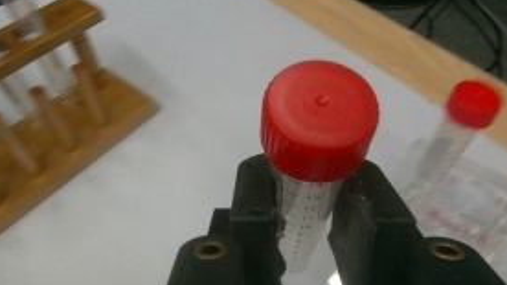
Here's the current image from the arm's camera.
[request] Hey, can you tell me if the red screw cap at <473, 105> is wider than 0.044 m?
[reply] no
[request] Does the red screw cap at <473, 105> have to shift right or left so it's in the horizontal middle of the photo?
[reply] left
